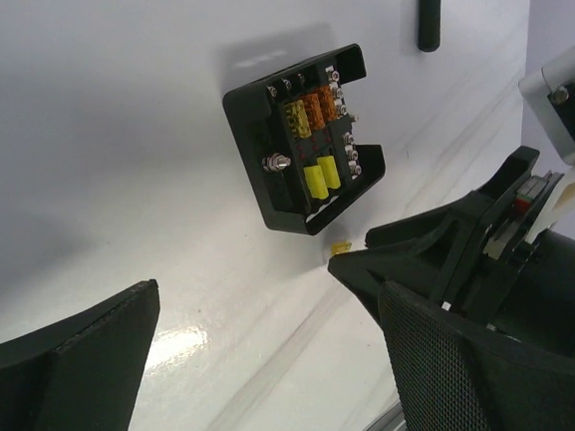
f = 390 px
How far past the fingertips, in the pointing direction, is the fuse box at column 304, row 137?
a: 9.1 cm
b: 4.1 cm
c: 2.8 cm
d: 6.1 cm
a: 9.1 cm
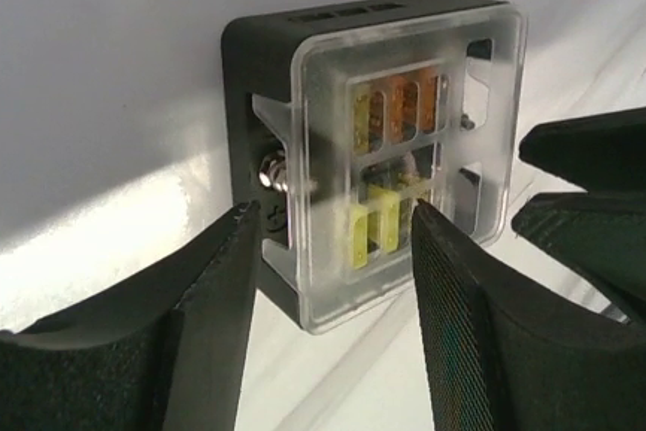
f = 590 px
How far past the fingertips, in the pointing direction, is the fuse box at column 372, row 160?
a: 3.2 cm
b: 1.7 cm
c: 6.1 cm
d: 11.6 cm
b: 1.7 cm
